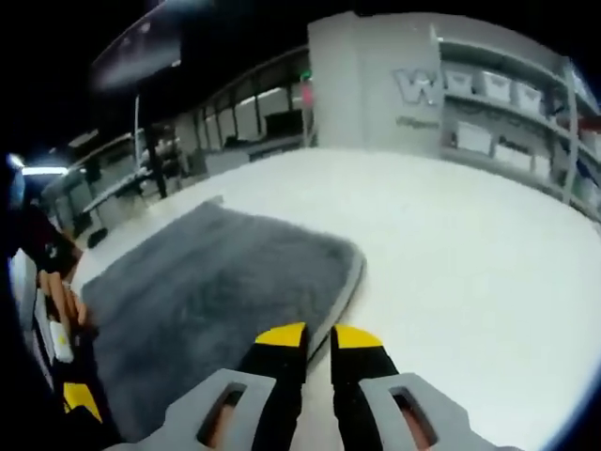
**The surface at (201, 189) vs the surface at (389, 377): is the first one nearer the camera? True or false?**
False

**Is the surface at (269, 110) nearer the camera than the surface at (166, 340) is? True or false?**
False

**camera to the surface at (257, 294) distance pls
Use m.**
~0.150 meters

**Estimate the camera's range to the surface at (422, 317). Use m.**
~0.130 meters

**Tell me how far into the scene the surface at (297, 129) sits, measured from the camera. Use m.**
~2.667 meters

